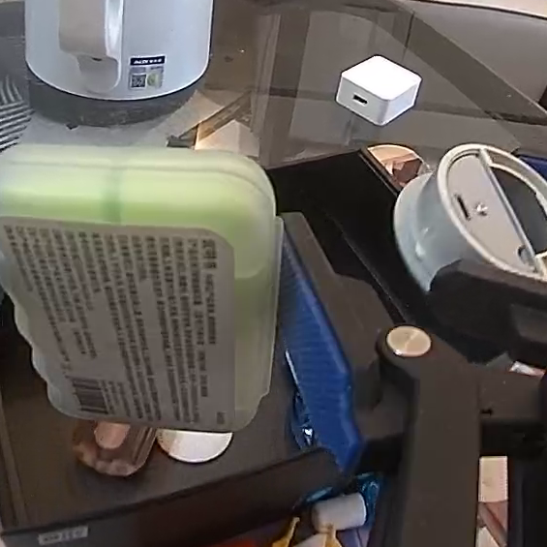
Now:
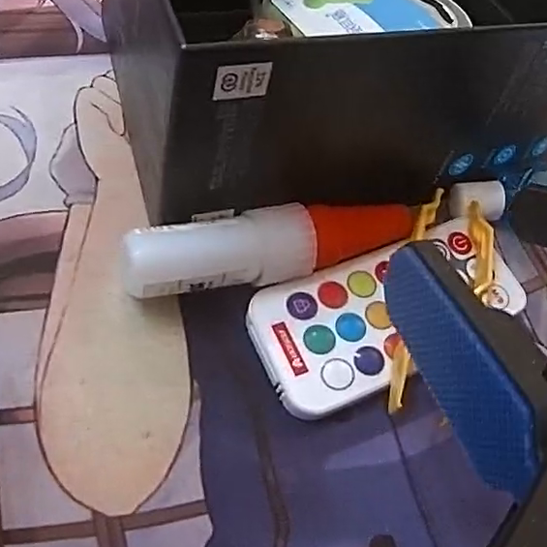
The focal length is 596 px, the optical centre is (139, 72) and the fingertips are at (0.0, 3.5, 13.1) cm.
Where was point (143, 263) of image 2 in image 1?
out of view
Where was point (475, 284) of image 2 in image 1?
out of view
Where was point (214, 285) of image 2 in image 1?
out of view
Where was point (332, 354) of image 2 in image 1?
out of view
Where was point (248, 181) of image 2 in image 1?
out of view
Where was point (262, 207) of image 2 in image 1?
out of view
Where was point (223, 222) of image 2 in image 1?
out of view
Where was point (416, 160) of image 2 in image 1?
[270, 500]
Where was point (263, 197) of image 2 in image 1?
out of view
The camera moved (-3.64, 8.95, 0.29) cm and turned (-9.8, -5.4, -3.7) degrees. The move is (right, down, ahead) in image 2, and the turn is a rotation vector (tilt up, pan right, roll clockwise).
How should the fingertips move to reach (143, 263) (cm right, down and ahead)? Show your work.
Same point in image 1: out of view, so can't triangulate
Estimated depth ≈ 13.9 cm
Right of the camera = (x − centre x) × depth / focal length = (143 − 139) × 13.9 / 596 = 0.1 cm
Down from the camera = (y − centre y) × depth / focal length = (263 − 72) × 13.9 / 596 = 4.5 cm
From the fingertips = (right, down, depth) − fingertips = (0.1, 4.5, 13.9) − (0.0, 3.5, 13.1) = (0.1, 1.0, 0.8) cm
Between the fingers? maybe
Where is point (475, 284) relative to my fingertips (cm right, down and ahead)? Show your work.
Same point in image 1: out of view, so can't triangulate
Estimated depth ≈ 14.5 cm
Right of the camera ≈ 9.8 cm
Down from the camera ≈ 6.2 cm
From the fingertips = (right, down, depth) − fingertips = (9.8, 6.2, 14.5) − (0.0, 3.5, 13.1) = (9.8, 2.7, 1.4) cm
Between the fingers? no
